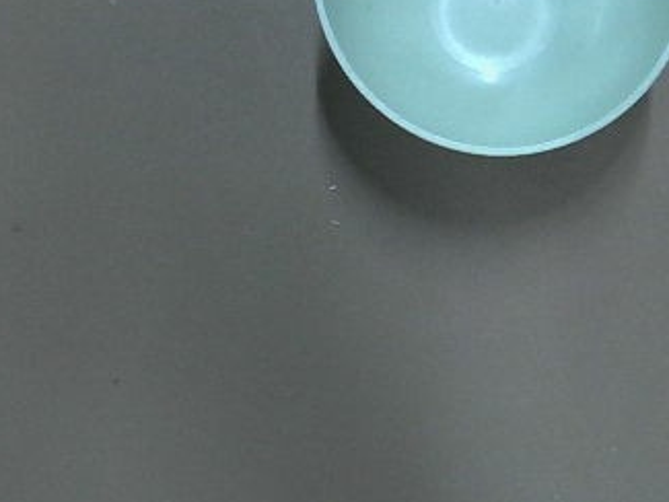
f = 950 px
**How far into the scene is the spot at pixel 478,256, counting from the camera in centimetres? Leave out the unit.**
39.1

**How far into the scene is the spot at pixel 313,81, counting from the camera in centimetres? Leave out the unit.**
40.0

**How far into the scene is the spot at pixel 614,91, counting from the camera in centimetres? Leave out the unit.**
34.2

